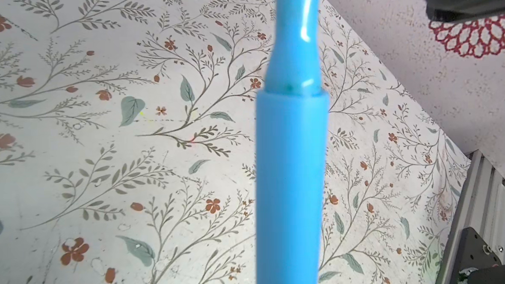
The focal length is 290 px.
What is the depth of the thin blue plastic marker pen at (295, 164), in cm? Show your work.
Actual size: about 1.4 cm
Edge pixels: (256, 163), (324, 165)
Size in the image = sqrt((324 - 256)^2 + (165 - 163)^2) = 68 px
Depth = focal length * actual size / size in the image = 290 * 1.4 / 68 = 6.0 cm
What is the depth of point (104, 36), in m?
0.295
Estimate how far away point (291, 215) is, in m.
0.061
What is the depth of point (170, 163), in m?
0.266
